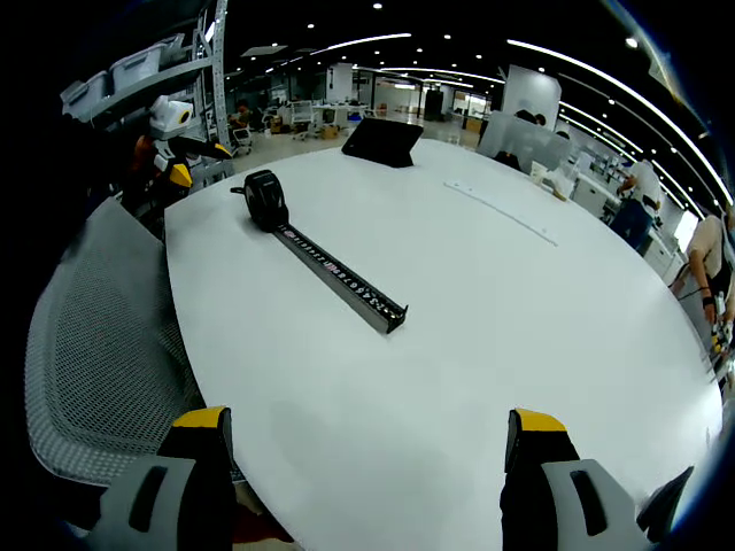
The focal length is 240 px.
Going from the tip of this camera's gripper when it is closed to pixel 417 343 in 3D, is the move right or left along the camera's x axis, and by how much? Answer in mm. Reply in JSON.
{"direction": "right", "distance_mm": 39}

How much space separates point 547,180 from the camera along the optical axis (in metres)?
0.679

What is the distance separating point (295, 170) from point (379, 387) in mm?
525

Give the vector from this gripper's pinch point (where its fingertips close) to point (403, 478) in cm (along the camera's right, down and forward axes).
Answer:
(2.0, 7.4, 1.2)

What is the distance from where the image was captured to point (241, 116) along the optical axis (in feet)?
11.577

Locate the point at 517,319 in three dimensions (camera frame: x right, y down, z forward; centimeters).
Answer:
(16.9, 3.3, 24.2)

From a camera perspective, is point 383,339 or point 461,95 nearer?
point 383,339

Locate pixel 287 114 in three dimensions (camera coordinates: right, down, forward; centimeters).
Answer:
(-158.3, -339.0, 357.0)

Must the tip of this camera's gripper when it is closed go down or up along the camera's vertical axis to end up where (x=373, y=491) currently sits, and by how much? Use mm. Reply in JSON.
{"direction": "down", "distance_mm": 81}

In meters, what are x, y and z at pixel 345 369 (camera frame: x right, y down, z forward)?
(-0.021, 0.066, 0.198)

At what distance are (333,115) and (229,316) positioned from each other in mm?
4535

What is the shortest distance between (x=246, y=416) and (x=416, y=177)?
532 mm

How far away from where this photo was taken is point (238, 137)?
3.350m

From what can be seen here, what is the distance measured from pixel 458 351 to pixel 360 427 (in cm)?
11.3

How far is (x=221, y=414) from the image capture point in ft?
0.290

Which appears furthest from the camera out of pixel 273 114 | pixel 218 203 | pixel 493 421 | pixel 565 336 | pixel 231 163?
pixel 273 114

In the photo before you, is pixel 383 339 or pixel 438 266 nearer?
pixel 383 339

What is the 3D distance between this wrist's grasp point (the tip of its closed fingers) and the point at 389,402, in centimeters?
6.2

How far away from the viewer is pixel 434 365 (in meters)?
0.203

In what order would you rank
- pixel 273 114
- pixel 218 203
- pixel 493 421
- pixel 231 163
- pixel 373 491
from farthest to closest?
pixel 273 114, pixel 231 163, pixel 218 203, pixel 493 421, pixel 373 491

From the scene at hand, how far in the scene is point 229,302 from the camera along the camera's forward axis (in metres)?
0.238

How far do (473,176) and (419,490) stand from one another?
665 millimetres

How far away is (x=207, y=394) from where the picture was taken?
0.542ft

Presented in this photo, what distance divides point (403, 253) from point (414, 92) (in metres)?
6.168

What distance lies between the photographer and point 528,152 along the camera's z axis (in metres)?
0.861

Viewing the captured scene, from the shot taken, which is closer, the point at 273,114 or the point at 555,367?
the point at 555,367

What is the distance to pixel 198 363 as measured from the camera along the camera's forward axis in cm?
18.3
